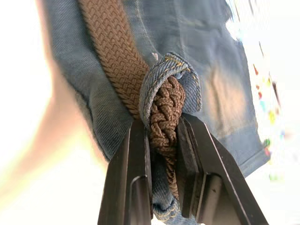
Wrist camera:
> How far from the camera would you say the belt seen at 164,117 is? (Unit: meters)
approximately 0.075 meters
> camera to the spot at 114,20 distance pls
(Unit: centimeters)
approximately 12.2 centimeters
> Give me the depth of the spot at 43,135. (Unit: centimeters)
approximately 10.7 centimeters
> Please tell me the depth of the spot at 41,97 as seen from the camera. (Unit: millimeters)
approximately 109 millimeters
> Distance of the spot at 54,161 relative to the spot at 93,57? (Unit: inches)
approximately 2.7 inches
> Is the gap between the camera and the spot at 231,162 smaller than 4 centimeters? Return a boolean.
false
